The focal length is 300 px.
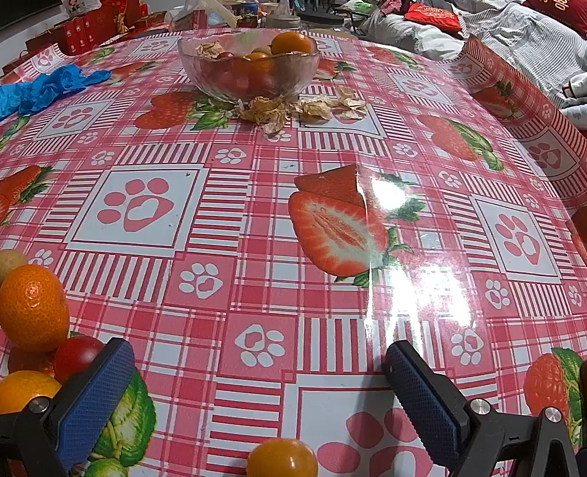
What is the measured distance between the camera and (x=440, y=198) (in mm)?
183

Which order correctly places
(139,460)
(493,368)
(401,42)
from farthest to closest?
(401,42) → (493,368) → (139,460)

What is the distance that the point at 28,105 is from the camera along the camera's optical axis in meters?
0.244

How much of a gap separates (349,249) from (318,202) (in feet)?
0.112

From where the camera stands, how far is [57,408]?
5.2 cm

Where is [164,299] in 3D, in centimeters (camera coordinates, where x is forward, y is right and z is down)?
(12.0, -5.6, 2.6)

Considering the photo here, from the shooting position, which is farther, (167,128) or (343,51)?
(343,51)

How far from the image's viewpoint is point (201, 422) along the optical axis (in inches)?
3.56

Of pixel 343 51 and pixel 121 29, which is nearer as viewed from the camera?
pixel 343 51

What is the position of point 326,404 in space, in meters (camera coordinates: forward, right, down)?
(0.100, 0.014, 0.061)

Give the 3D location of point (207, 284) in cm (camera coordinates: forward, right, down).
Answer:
(12.7, -3.8, 2.0)

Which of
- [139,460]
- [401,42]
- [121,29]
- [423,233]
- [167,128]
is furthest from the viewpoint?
[121,29]

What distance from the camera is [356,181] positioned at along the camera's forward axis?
181 millimetres

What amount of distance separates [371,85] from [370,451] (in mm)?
333

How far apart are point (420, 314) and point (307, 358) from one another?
57 millimetres

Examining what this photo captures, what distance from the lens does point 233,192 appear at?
0.165m

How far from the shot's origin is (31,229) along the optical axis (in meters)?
0.135

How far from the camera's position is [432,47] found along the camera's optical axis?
3.890 feet

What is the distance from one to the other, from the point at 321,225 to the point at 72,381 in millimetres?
132

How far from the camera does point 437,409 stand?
0.069 meters

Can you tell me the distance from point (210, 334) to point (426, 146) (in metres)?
0.216

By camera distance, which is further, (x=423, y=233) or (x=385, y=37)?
(x=385, y=37)

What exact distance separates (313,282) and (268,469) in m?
0.082
